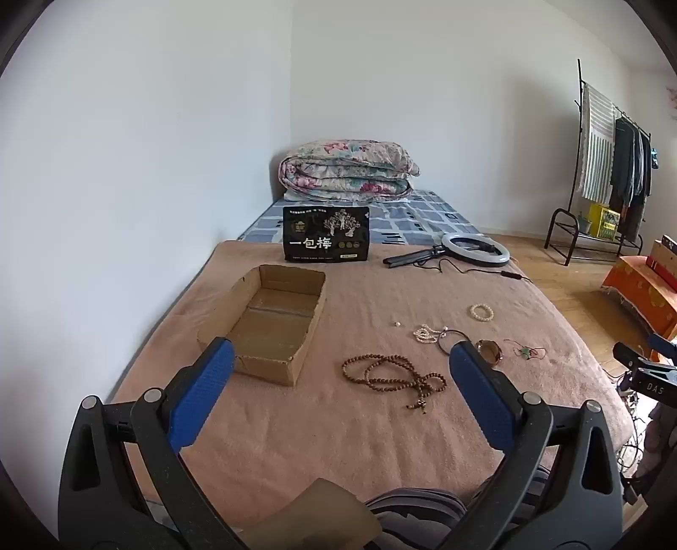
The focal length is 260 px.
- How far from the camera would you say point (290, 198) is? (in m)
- 1.363 m
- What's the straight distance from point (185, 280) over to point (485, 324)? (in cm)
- 73.2 cm
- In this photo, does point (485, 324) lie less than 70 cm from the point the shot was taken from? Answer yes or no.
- yes
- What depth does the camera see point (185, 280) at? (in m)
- 0.599 m
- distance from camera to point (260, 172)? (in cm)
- 114.3 cm
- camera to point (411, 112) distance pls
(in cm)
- 153.3 cm
